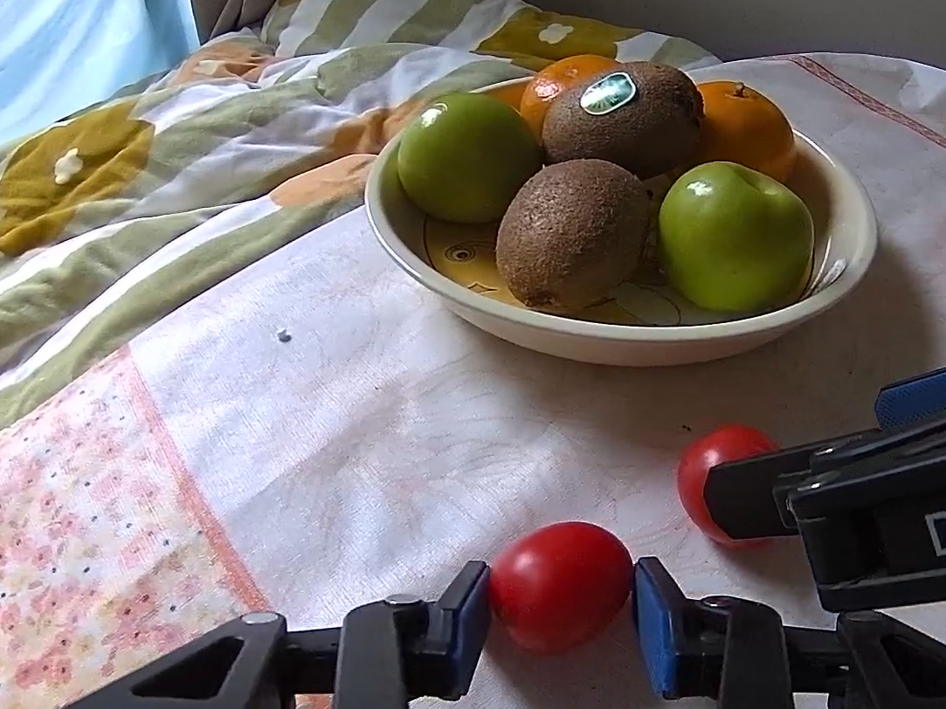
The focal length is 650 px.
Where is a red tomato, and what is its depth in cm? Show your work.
Pixel: (562, 581)
Edges: (505, 625), (620, 541)
Apparent span = sqrt((620 - 505)^2 + (625 - 541)^2) = 142 px
True span ≈ 3.2 cm
Distance from the camera = focal length * true span / apparent span = 650 * 3.2 / 142 = 14.6 cm
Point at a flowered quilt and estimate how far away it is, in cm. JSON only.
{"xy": [61, 242], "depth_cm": 56.1}
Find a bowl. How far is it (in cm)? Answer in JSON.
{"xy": [619, 337], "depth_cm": 17.7}
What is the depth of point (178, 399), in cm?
20.8
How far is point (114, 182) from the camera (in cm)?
58.7
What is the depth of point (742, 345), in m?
0.194
